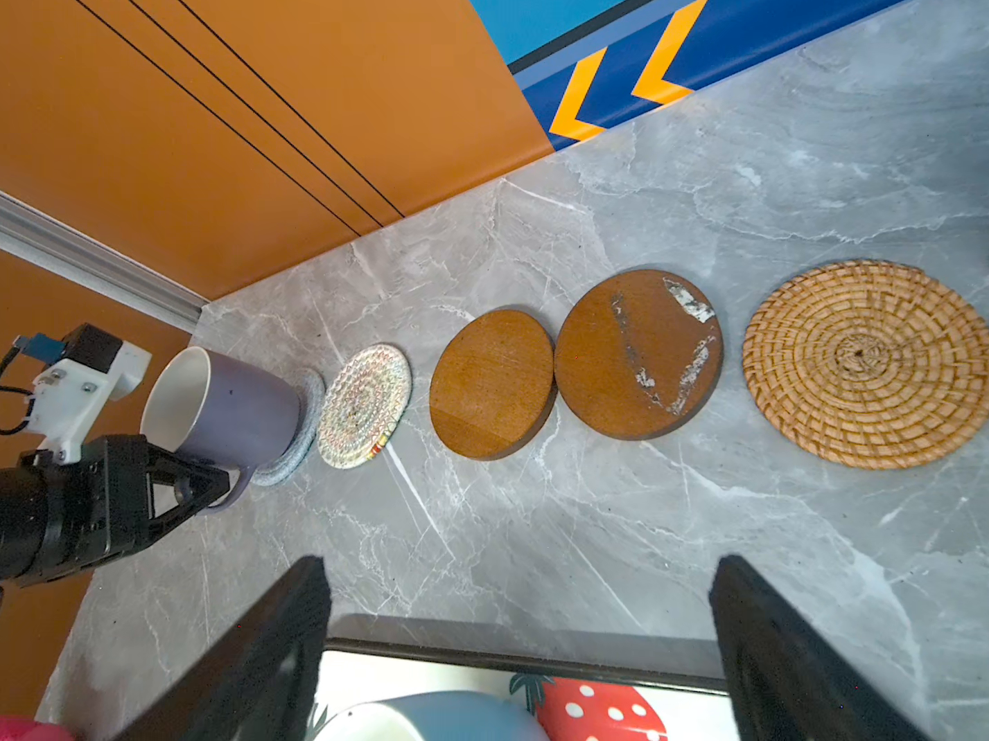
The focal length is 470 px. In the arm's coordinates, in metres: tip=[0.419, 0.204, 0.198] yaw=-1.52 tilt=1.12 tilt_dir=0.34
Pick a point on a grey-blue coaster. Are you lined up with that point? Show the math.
Grey-blue coaster: pixel (301, 429)
Going straight down, the gripper lands at: (709, 612)
Offset right in the image ≈ -0.335 m
Offset up in the image ≈ 0.144 m
Image right, in the arm's axes = (cos(yaw), sin(yaw)) = (cos(-1.52), sin(-1.52)) = (0.051, -0.999)
Image up, in the arm's axes = (-sin(yaw), cos(yaw)) = (0.999, 0.051)
Move = offset right × image right + offset up × image up = -0.335 × (0.051, -0.999) + 0.144 × (0.999, 0.051) = (0.127, 0.342) m
Target = tip + move = (0.419, 0.204) + (0.127, 0.342) = (0.546, 0.546) m
Length of the move = √(0.127² + 0.342²) = 0.365 m
Lined up (within 0.02 m)? 0.365 ≥ 0.02, so no
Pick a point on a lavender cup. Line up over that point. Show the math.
Lavender cup: pixel (238, 407)
Going straight down, the gripper lands at: (709, 612)
Offset right in the image ≈ -0.325 m
Offset up in the image ≈ 0.139 m
Image right, in the arm's axes = (cos(yaw), sin(yaw)) = (cos(-1.52), sin(-1.52)) = (0.051, -0.999)
Image up, in the arm's axes = (-sin(yaw), cos(yaw)) = (0.999, 0.051)
Move = offset right × image right + offset up × image up = -0.325 × (0.051, -0.999) + 0.139 × (0.999, 0.051) = (0.122, 0.332) m
Target = tip + move = (0.419, 0.204) + (0.122, 0.332) = (0.541, 0.536) m
Length of the move = √(0.122² + 0.332²) = 0.354 m
Lined up before the move (within 0.02 m)? 0.354 ≥ 0.02, so no
